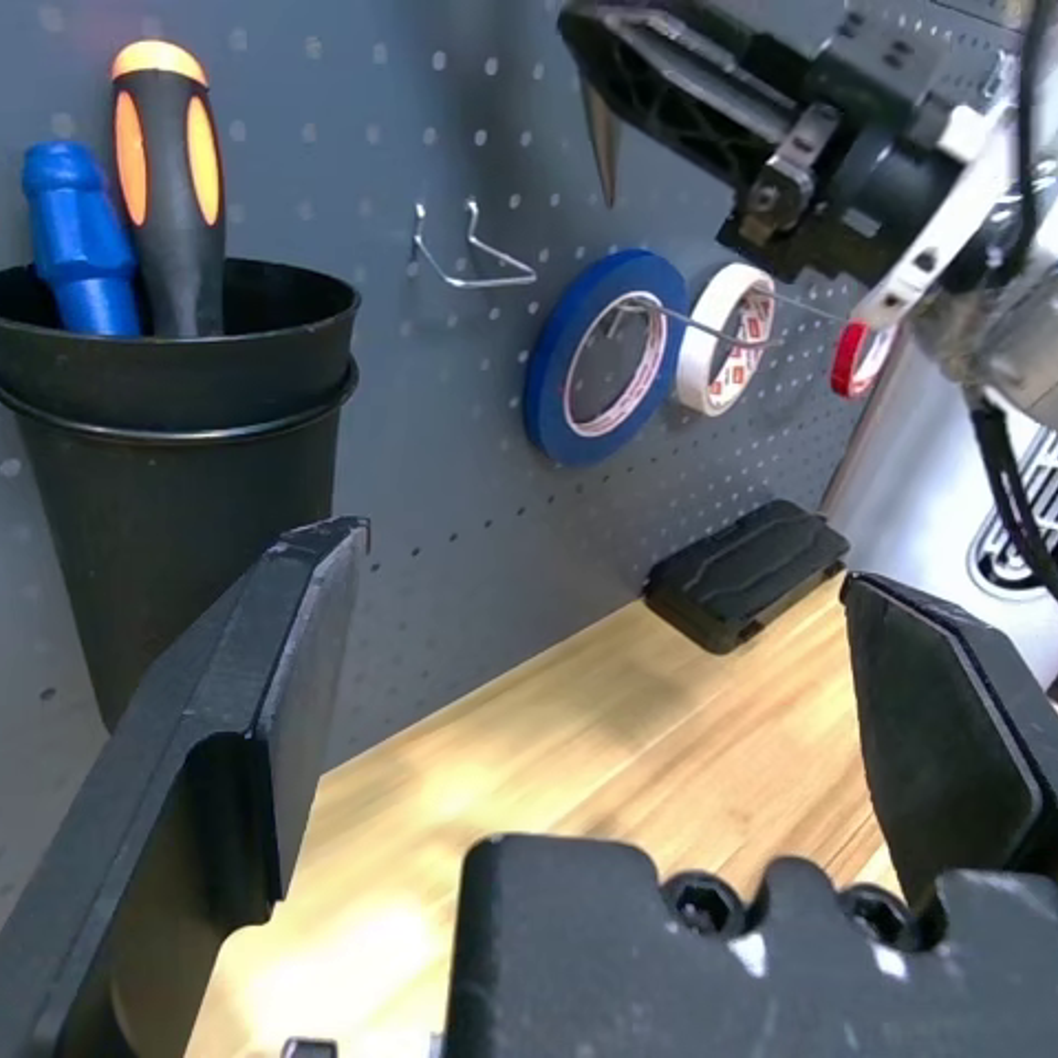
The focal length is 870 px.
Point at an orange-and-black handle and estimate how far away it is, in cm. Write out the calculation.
Pixel: (168, 179)
Endpoints: (122, 195), (221, 182)
Size in the image = sqrt((221 - 122)^2 + (195 - 182)^2) = 100 px
True size: about 2.4 cm
Distance = focal length * true size / size in the image = 870 * 2.4 / 100 = 20.9 cm
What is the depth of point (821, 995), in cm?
5.6
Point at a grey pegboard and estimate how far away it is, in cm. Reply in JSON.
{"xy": [411, 109], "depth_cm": 29.3}
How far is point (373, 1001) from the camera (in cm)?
38.7
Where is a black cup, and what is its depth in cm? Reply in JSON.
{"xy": [164, 486], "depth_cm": 20.2}
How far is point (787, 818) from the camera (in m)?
0.502
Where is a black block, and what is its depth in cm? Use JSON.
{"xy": [748, 567], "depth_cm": 66.0}
